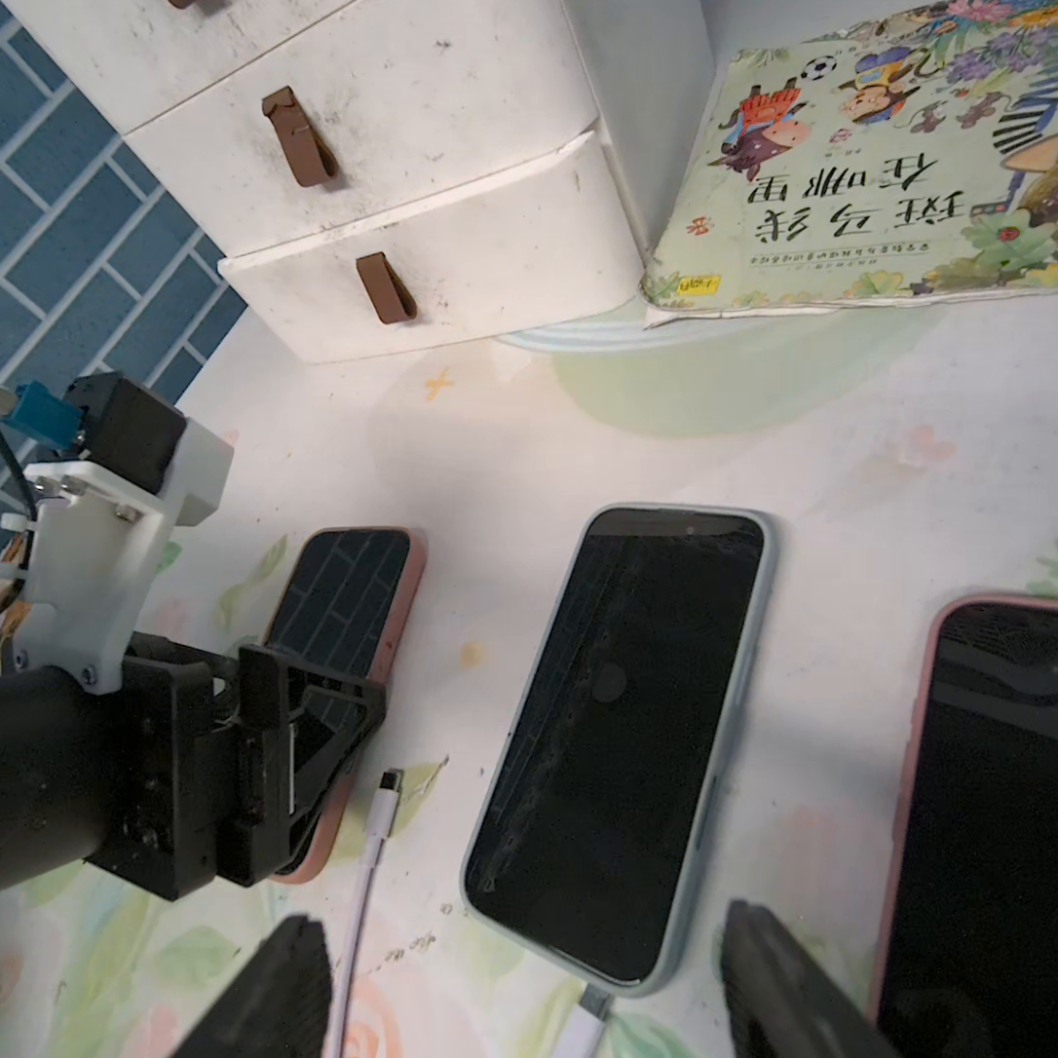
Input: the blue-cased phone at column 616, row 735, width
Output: 7.3 cm.
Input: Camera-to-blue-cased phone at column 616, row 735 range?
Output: 22.2 cm.
